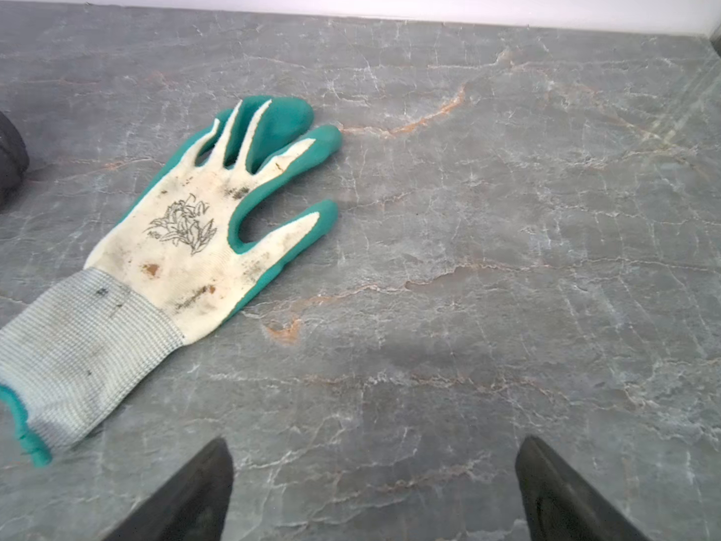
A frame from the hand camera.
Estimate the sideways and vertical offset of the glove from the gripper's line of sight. In the plane at right angles to the fingers, the tool must move to align with the glove by 107 mm to the left and 8 mm up.
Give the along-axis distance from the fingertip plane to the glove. The gripper's remaining advance to be level with the glove is 94 mm.
